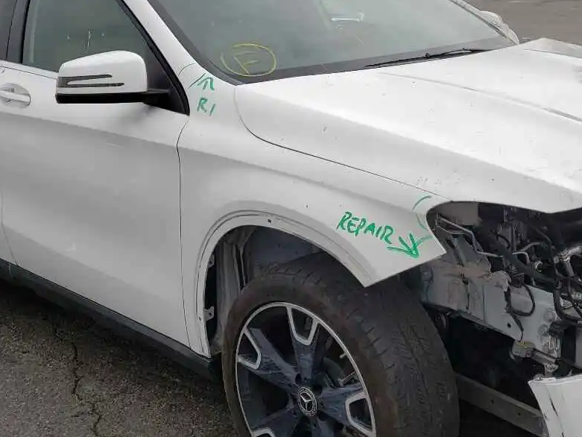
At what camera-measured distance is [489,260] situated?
7.98 ft

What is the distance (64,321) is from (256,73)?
201 cm

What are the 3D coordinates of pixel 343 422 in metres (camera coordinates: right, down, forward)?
(0.15, 0.56, 2.55)

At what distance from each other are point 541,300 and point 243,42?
1337 mm

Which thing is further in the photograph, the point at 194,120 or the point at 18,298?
the point at 18,298

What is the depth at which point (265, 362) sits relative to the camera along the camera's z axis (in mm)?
2743

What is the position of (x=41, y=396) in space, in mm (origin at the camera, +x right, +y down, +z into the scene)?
(-948, 680, 3724)

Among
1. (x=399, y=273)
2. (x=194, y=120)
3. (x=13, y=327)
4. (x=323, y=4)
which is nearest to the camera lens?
(x=399, y=273)

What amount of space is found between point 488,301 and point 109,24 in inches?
66.7

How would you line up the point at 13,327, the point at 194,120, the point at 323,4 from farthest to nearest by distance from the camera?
the point at 13,327 > the point at 323,4 > the point at 194,120

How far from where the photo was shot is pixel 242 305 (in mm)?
2723

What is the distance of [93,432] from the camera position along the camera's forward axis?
11.2ft

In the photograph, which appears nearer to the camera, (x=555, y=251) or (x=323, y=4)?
(x=555, y=251)

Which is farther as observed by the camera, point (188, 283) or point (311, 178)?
point (188, 283)

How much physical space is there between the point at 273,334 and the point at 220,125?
0.64m

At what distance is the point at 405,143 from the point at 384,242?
0.27 m

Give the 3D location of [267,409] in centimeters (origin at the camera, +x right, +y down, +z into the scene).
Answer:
(-7, 58, 286)

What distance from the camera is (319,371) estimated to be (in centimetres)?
261

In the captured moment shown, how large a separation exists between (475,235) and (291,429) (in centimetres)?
84

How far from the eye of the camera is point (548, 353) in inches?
92.9

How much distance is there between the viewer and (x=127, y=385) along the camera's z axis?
3.75m

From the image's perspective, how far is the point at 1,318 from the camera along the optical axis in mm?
4519

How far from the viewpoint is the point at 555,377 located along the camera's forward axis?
2.29 meters
